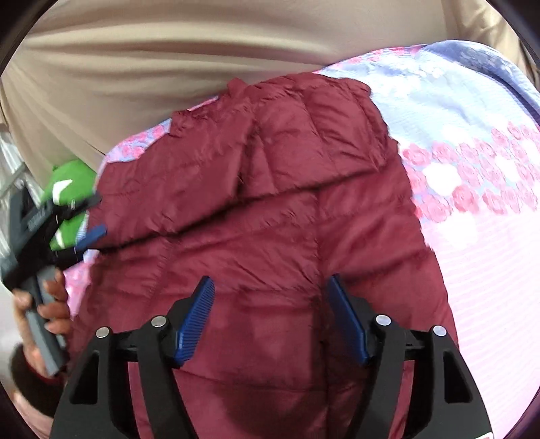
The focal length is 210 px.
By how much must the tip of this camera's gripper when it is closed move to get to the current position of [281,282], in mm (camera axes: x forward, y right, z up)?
(35, 8, -9)

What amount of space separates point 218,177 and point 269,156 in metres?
0.063

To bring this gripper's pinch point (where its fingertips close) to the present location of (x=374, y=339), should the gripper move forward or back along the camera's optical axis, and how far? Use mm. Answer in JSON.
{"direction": "back", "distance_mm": 66}

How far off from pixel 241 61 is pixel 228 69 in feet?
0.092

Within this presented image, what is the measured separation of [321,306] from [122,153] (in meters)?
0.542

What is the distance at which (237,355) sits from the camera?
0.132 meters

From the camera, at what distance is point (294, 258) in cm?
16.9

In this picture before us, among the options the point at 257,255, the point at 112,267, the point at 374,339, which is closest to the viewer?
the point at 374,339

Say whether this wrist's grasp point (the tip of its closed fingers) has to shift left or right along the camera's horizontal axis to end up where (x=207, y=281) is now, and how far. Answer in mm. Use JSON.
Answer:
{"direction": "left", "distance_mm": 36}

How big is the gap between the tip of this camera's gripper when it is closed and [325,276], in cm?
4.6

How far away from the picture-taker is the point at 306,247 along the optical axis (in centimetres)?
17.2

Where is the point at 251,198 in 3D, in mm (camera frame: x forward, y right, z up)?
(208, -20, 29)

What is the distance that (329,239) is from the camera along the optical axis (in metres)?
0.166

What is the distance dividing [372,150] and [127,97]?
447 mm

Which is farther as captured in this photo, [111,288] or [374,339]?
[111,288]

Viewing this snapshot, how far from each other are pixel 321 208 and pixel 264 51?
0.962ft

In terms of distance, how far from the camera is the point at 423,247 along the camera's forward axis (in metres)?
0.125

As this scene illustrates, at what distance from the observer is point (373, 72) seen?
23.9 cm

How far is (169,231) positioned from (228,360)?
0.572ft

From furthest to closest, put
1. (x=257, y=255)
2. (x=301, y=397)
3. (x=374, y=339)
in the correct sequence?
(x=257, y=255), (x=301, y=397), (x=374, y=339)

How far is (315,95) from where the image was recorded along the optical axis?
215mm

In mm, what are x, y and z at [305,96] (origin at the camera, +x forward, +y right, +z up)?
(223, 45, 166)

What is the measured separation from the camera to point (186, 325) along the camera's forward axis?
7.2cm

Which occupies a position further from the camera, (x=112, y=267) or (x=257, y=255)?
(x=112, y=267)

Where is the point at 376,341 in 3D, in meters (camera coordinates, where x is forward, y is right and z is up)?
(0.062, 0.040, -0.044)

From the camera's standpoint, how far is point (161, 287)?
7.44 inches
